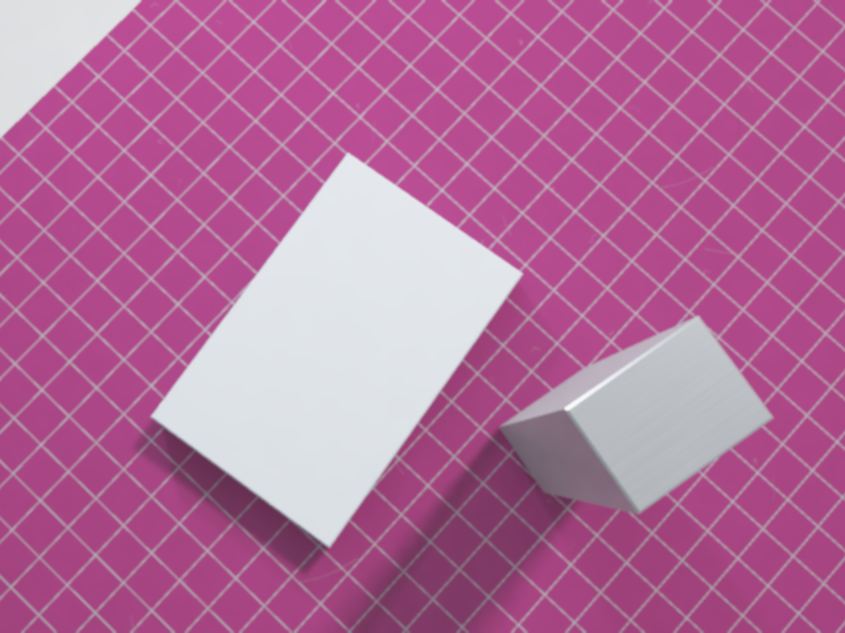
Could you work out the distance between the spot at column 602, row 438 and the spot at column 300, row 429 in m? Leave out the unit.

0.19

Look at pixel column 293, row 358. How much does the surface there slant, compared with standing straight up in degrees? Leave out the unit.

90

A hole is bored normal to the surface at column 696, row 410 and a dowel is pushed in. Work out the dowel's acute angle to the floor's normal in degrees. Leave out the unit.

0

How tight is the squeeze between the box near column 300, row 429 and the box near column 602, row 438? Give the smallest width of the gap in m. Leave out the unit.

0.03

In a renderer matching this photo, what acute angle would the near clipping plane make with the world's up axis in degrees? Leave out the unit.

82

